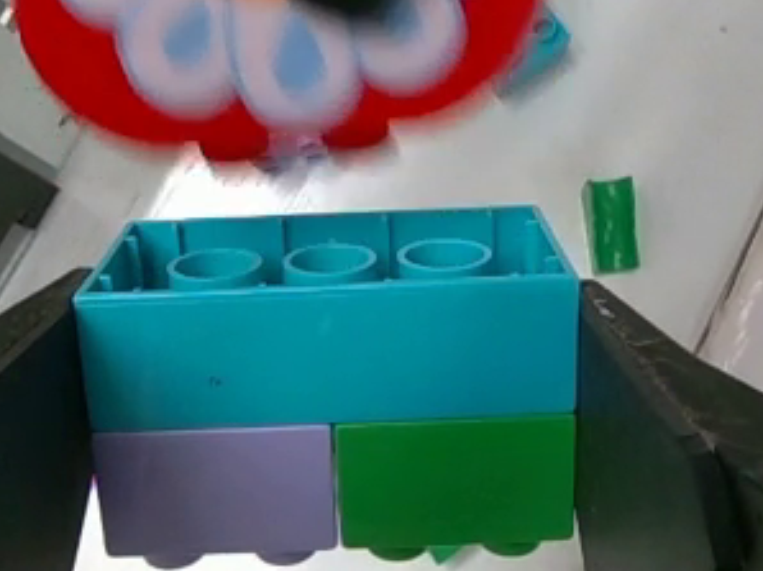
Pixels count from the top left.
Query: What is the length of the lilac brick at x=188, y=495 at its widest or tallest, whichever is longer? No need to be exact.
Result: 0.03 meters
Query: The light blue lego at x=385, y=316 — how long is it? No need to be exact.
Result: 0.06 meters
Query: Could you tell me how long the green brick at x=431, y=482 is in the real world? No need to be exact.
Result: 0.03 meters
